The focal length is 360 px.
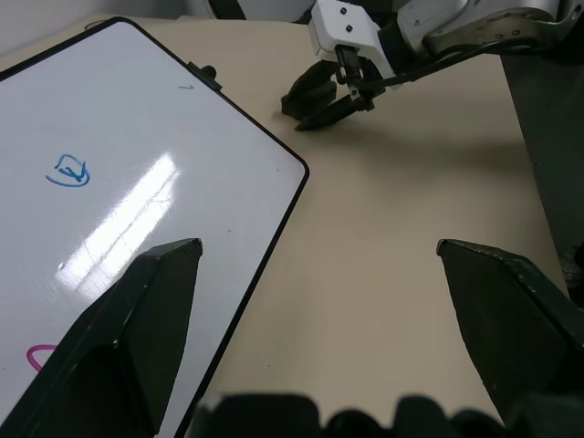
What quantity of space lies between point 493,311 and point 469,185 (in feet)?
0.888

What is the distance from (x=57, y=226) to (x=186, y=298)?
0.143 metres

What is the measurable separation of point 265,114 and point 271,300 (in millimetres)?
245

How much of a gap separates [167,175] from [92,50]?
10.7 cm

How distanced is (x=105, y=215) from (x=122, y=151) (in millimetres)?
48

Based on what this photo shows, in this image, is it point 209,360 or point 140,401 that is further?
point 209,360

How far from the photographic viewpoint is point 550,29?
0.849 feet

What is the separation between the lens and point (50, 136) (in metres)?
0.210

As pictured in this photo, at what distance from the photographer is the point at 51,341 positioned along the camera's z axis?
17.0cm

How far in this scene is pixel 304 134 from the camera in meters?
0.381

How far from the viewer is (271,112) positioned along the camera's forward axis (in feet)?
1.364

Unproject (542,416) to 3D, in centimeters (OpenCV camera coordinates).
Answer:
(3.6, 2.8, 5.0)

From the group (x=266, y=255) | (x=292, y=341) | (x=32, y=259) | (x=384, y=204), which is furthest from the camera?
(x=384, y=204)

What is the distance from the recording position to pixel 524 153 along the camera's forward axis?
0.344m

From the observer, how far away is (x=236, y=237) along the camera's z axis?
253 millimetres

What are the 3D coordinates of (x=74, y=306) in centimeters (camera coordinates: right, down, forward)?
(-10.9, 4.3, 18.1)

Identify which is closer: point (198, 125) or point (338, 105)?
point (198, 125)

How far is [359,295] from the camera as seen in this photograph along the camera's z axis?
245mm

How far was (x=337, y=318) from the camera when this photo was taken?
0.766ft

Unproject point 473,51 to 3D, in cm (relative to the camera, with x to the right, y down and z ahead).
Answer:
(14.7, -13.8, 28.6)

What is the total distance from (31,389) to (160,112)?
0.239 m

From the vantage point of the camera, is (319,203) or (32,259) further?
(319,203)

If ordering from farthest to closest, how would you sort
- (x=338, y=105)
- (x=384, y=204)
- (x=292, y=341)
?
1. (x=338, y=105)
2. (x=384, y=204)
3. (x=292, y=341)
